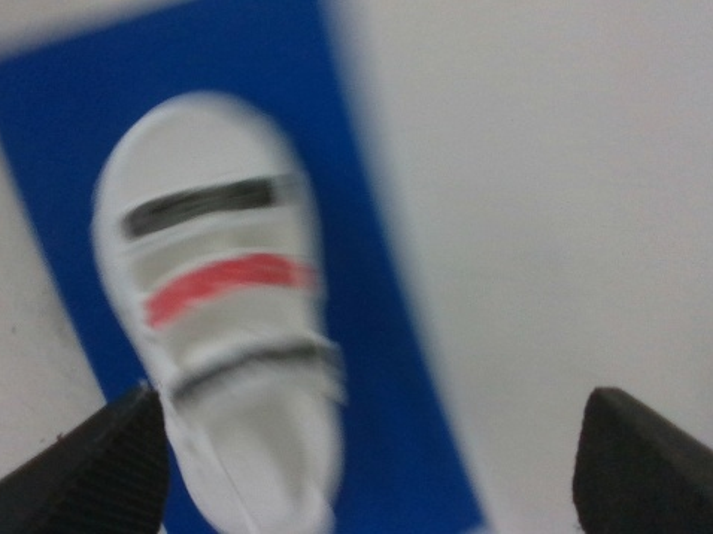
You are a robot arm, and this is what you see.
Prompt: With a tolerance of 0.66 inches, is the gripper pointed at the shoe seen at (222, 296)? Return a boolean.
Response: false

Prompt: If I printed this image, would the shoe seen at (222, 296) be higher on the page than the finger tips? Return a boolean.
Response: true

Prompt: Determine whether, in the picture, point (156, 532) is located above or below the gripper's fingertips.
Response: below

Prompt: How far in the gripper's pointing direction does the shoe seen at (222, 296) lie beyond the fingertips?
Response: ~4.2 centimeters

